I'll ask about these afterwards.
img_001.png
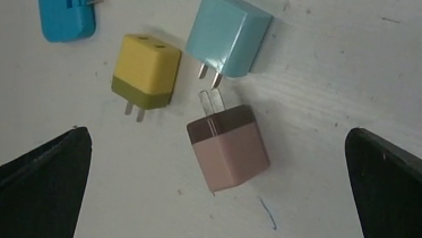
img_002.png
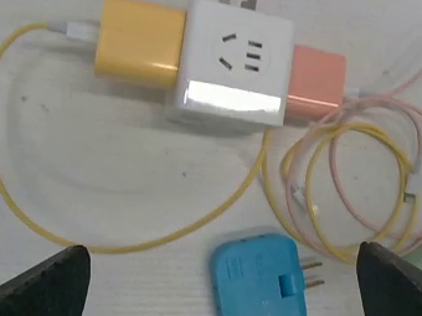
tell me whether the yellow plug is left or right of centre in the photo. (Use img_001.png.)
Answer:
Left.
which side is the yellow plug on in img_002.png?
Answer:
Left.
